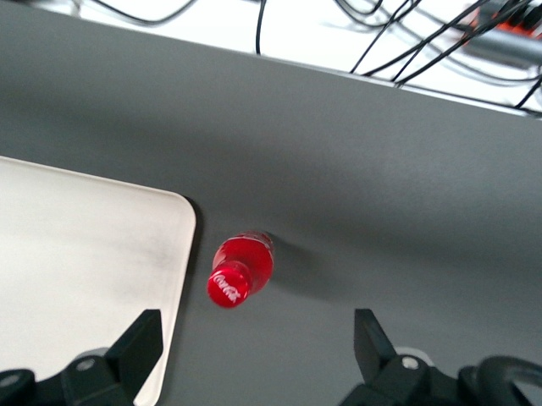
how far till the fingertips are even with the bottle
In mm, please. 61 mm forward.
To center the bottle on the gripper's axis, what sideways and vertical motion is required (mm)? About 11 mm left and 2 mm up.
